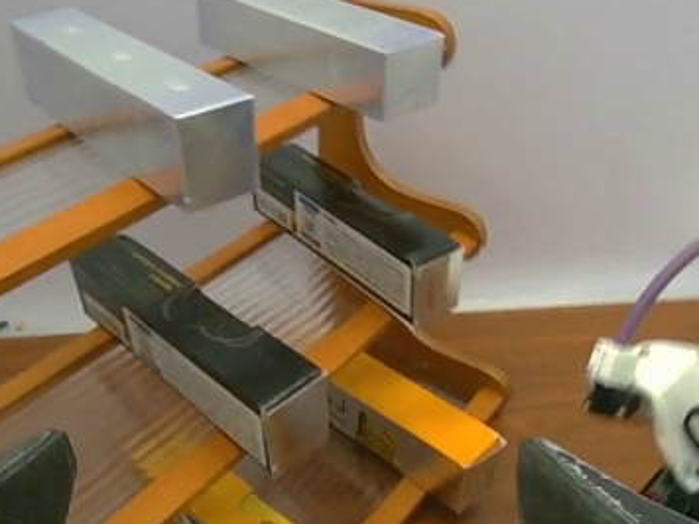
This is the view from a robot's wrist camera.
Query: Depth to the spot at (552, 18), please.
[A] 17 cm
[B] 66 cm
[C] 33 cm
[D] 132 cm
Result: [B] 66 cm
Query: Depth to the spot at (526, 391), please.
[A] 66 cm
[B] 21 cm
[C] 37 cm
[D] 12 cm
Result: [A] 66 cm
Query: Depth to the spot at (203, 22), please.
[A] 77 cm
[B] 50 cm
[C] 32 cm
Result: [B] 50 cm
